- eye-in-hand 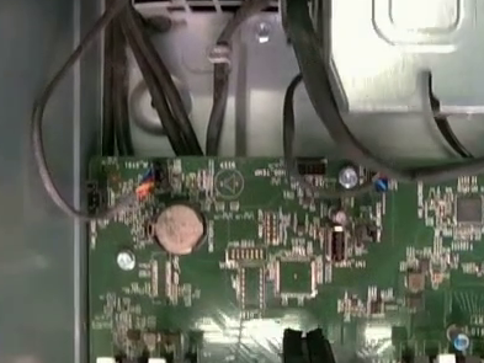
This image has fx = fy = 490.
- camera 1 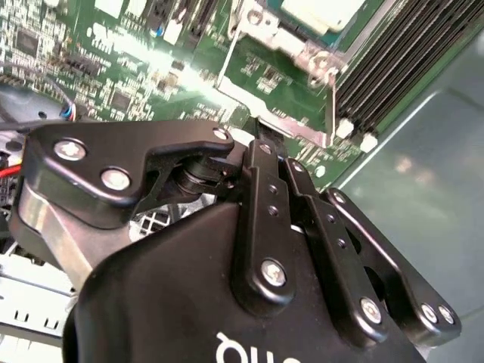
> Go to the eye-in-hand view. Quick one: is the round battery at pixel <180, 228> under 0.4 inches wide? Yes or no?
no
